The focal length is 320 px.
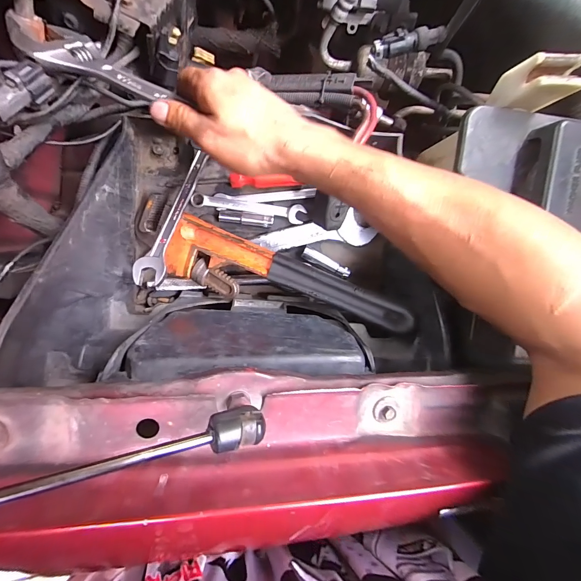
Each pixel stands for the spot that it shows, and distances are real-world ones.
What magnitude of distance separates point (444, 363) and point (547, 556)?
12.1 centimetres

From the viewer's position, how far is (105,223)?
1.003 feet

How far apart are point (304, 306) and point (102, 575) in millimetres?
271

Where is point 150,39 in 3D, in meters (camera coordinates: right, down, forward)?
(-0.130, -0.233, 0.284)

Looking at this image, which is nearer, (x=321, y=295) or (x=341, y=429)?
(x=341, y=429)

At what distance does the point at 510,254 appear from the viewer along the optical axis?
0.190 metres

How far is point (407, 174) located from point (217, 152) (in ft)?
0.459

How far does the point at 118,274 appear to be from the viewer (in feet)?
1.122

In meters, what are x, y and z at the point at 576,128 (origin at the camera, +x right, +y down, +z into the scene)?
(0.231, -0.132, 0.260)

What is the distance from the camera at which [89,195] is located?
10.98 inches

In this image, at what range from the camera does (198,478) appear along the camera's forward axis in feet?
0.582

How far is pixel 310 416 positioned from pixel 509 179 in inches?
10.78

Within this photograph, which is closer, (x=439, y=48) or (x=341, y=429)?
(x=341, y=429)

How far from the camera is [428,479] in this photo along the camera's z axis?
0.641ft

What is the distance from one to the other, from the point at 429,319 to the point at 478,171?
0.141m

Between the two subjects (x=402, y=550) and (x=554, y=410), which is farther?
(x=402, y=550)

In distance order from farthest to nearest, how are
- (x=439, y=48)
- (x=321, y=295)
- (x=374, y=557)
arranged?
1. (x=439, y=48)
2. (x=321, y=295)
3. (x=374, y=557)

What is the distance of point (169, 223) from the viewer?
0.334 m

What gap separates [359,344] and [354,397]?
6.1cm

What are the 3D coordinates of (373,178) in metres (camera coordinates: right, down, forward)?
(0.056, -0.076, 0.214)

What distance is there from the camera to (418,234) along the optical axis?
21.8 centimetres

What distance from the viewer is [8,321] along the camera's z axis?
201 mm

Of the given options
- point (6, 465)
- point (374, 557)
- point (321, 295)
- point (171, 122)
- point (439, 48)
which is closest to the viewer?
point (6, 465)
